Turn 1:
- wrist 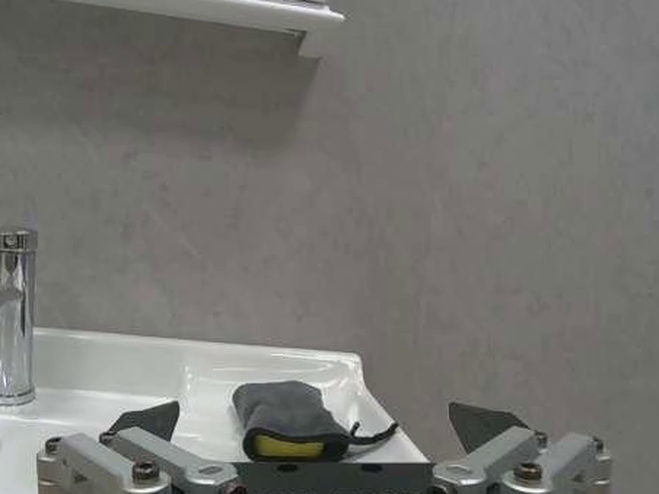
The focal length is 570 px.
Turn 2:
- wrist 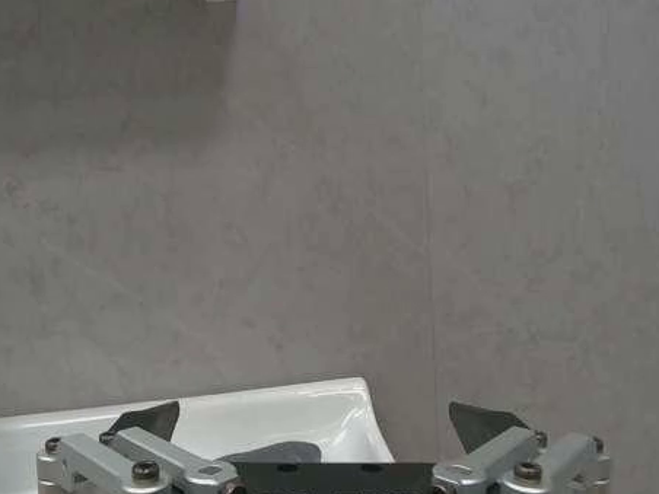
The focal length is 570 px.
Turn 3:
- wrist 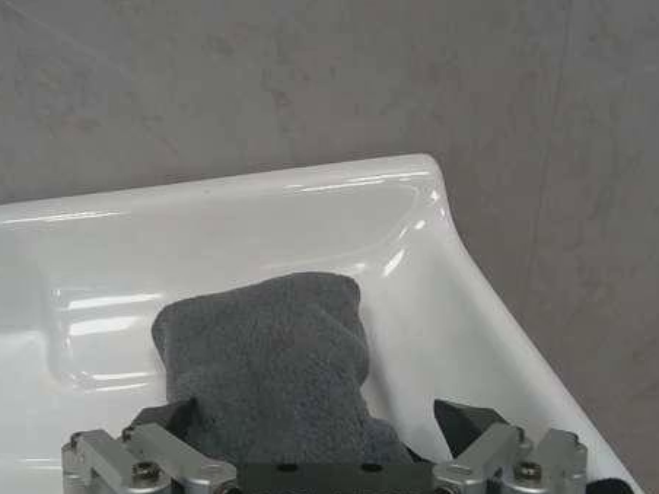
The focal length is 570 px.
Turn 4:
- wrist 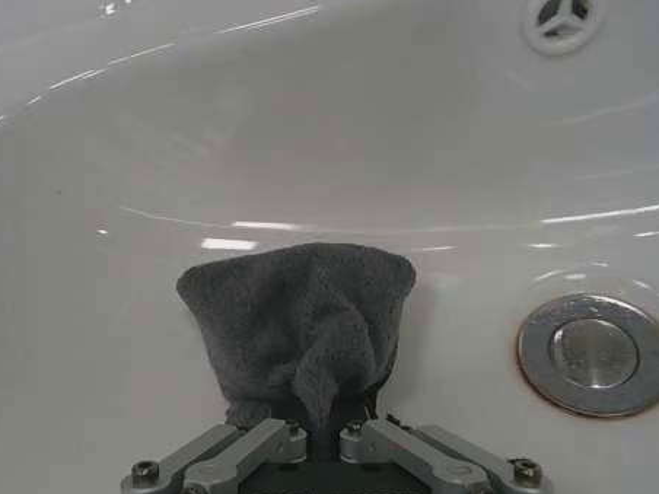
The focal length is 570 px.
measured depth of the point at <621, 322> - 239 mm.
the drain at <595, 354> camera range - 235 mm.
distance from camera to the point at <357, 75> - 241 mm.
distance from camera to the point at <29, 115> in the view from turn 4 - 254 mm.
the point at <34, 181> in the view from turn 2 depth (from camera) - 506 mm.
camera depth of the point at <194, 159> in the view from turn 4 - 268 mm.
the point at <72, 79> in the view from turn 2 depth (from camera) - 501 mm.
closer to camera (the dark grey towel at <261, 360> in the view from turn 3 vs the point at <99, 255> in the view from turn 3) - The dark grey towel at <261, 360> in the view from turn 3.
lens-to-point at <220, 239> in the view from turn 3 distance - 302 mm.
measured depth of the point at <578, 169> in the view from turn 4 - 253 mm.
